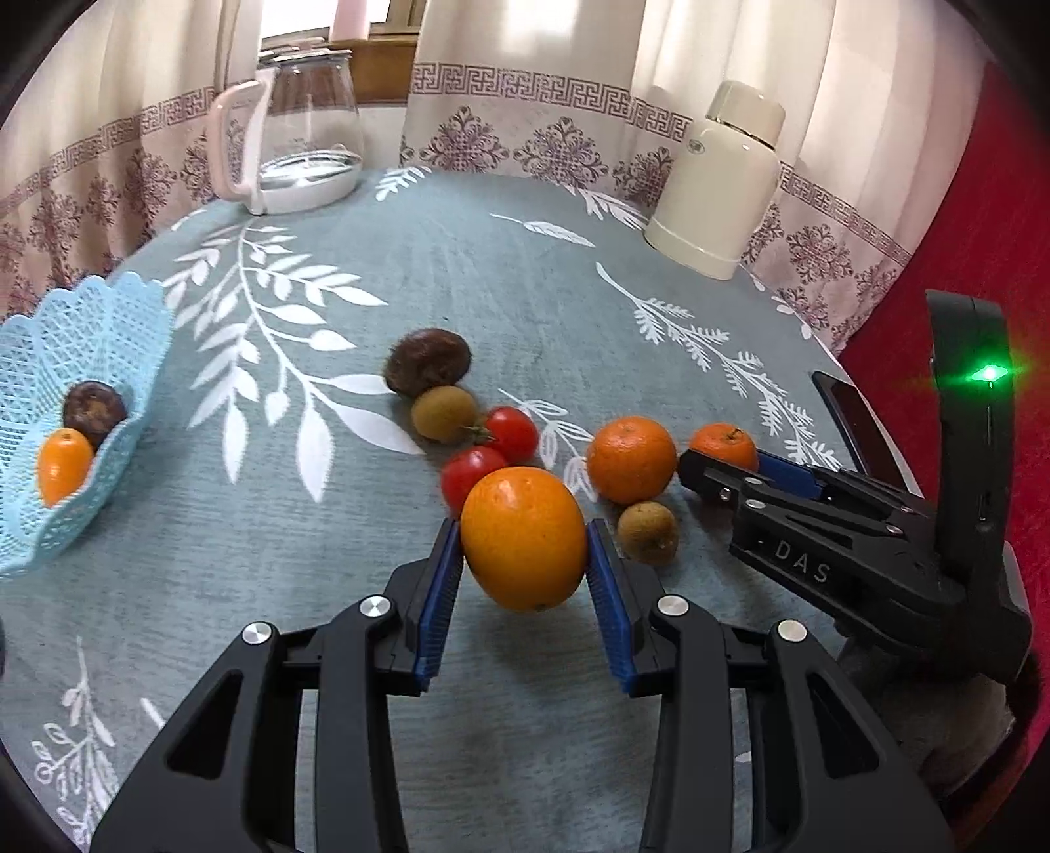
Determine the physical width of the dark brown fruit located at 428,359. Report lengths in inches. I'd put it at 1.1 inches.
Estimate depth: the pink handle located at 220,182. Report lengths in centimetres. Roughly 26.6 centimetres.
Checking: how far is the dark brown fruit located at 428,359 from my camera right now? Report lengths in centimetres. Estimated at 17.7 centimetres.
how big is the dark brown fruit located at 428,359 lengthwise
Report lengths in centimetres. 4.2 centimetres end to end.
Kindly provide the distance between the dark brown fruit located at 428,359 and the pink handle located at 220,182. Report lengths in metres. About 0.356 metres.
